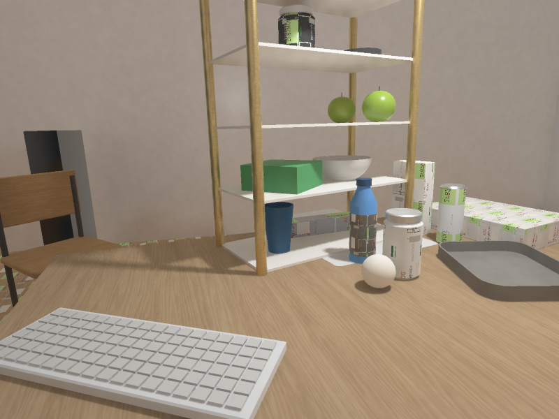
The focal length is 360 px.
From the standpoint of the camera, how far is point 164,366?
404 millimetres

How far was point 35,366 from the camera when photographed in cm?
41.5

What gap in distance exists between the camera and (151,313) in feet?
1.82

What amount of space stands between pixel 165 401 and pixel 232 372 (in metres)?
0.07

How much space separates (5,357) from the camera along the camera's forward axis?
428 mm

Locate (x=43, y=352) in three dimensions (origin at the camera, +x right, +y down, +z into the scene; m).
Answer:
(-0.284, 0.172, 0.438)

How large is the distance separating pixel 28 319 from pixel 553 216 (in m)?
1.05

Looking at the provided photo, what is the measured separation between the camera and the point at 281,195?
27.85 inches

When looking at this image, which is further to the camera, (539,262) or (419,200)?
(419,200)

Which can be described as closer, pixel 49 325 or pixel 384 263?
pixel 49 325

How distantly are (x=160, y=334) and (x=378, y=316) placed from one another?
0.30 meters

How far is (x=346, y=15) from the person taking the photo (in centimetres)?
91.9

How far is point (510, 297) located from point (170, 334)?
50.2 centimetres

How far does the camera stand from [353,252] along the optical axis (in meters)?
0.73

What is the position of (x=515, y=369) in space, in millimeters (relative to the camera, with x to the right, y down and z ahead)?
(264, 179, 408)

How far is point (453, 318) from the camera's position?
20.37 inches

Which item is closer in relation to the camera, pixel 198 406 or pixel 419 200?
pixel 198 406
